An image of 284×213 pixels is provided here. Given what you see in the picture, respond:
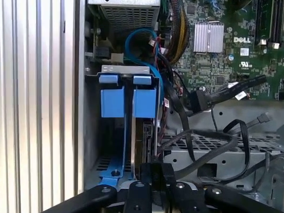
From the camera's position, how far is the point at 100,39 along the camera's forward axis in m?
0.215

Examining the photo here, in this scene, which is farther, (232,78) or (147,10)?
(232,78)

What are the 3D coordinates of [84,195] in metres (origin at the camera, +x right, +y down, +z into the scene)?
(-0.029, 0.044, 0.103)

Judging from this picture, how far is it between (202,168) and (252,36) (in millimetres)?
216

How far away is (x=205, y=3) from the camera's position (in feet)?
1.040

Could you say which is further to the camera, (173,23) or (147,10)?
(173,23)

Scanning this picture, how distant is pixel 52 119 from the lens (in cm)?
35.4

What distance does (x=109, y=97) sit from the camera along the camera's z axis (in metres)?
0.194

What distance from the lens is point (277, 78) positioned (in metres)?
0.330

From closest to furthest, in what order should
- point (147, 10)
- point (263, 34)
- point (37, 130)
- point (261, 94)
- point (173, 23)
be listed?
point (147, 10) → point (173, 23) → point (263, 34) → point (261, 94) → point (37, 130)

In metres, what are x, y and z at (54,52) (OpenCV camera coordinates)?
(-0.145, -0.089, 0.344)

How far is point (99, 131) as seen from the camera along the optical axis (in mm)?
269

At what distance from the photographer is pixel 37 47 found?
34.3 cm

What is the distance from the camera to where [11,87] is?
1.135ft

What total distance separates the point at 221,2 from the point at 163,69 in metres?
0.159

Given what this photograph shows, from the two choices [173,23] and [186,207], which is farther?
[173,23]

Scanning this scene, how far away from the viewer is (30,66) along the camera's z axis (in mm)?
344

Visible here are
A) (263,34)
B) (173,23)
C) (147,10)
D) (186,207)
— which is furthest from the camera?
(263,34)

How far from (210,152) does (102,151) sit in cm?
14.6

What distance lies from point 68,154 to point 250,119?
0.313 metres

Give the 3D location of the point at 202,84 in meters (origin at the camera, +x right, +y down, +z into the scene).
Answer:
(0.095, -0.035, 0.328)

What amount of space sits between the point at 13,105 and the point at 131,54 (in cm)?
23.1

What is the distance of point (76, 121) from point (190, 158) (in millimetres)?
147
